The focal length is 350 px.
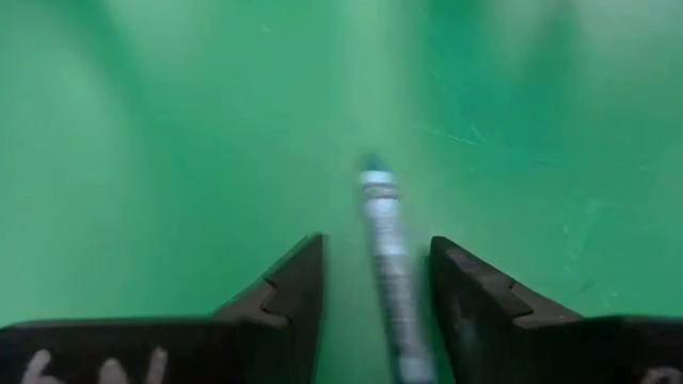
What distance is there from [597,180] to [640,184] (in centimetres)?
1.5

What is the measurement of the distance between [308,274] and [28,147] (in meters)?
0.13

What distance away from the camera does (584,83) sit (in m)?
0.14

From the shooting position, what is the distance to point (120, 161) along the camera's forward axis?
0.13 metres

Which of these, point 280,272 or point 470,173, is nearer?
point 280,272

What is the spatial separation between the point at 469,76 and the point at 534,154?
44 mm

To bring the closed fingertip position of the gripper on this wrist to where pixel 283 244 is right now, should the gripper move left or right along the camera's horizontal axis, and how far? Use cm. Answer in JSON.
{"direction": "left", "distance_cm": 3.0}

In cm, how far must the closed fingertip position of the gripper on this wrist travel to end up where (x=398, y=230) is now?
1.0

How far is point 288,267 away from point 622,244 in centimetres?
10.6

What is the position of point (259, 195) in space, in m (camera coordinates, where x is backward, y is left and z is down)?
(-0.120, 0.029, 0.001)

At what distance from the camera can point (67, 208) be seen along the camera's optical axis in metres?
0.12

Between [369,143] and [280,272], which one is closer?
[280,272]

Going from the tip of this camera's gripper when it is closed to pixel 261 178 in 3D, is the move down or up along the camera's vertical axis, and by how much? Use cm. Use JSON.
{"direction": "up", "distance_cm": 2.4}

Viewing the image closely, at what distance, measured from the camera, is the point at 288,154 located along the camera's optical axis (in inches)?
5.02

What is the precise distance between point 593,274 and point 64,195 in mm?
176

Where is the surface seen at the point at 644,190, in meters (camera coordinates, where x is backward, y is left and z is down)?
(-0.118, -0.104, -0.001)

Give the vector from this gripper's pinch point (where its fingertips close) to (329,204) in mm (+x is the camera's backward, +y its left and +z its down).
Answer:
(-8, 15, -15)

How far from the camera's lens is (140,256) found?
0.357 ft

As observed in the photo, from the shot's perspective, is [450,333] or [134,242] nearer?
[450,333]

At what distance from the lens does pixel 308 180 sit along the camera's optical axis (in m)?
0.12

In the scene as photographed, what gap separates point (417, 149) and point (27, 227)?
0.14m

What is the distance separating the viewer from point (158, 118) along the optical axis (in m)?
0.14

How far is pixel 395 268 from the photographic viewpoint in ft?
0.34

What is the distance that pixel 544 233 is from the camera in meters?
0.11

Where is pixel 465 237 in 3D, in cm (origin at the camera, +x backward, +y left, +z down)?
(-11.0, -3.9, 1.4)
